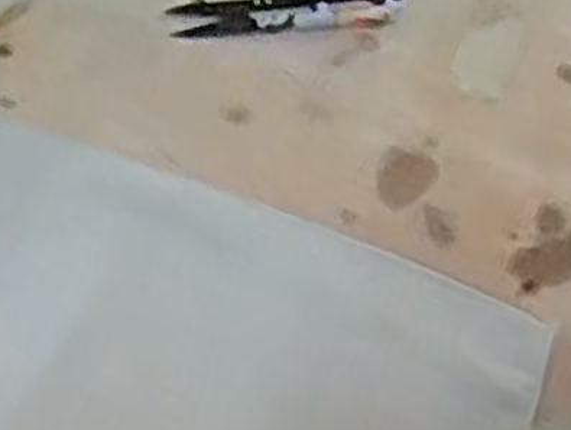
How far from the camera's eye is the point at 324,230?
382mm

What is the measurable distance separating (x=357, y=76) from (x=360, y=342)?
130 millimetres

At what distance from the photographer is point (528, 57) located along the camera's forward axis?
462mm

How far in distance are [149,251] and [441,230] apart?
111 mm

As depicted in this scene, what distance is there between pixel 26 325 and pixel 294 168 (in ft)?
0.41

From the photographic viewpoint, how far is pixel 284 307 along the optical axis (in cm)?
35.8

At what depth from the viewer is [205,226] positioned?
1.231ft

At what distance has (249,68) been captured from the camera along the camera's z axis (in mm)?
432

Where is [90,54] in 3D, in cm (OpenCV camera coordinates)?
(-8.0, -6.6, 41.8)

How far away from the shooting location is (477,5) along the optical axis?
0.48 meters

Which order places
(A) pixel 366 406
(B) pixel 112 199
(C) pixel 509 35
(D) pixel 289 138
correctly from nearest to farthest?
(A) pixel 366 406, (B) pixel 112 199, (D) pixel 289 138, (C) pixel 509 35

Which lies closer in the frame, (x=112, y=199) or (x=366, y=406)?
(x=366, y=406)

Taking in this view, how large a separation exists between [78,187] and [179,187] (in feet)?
0.12

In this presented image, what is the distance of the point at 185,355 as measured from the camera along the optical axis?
1.107ft

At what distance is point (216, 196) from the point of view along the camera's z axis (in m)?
0.39

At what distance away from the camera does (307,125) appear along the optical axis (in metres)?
0.42

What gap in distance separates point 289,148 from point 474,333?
10.0cm

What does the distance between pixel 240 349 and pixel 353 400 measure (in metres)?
0.04

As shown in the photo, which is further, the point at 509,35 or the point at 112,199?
the point at 509,35

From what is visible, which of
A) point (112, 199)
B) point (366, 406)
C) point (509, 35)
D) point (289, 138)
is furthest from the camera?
point (509, 35)

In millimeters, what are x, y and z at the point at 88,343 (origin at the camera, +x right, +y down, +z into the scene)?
(-63, 42, 330)

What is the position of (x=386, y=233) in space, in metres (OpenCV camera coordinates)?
(0.037, 0.007, 0.389)

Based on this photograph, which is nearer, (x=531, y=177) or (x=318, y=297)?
(x=318, y=297)
